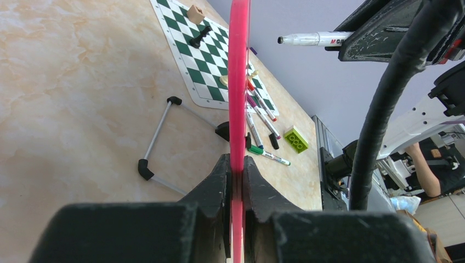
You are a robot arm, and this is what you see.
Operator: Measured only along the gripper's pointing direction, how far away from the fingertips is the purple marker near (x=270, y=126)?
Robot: That'd be 30.5 centimetres.
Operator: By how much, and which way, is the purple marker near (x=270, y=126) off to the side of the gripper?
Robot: Roughly 8.3 centimetres to the right.
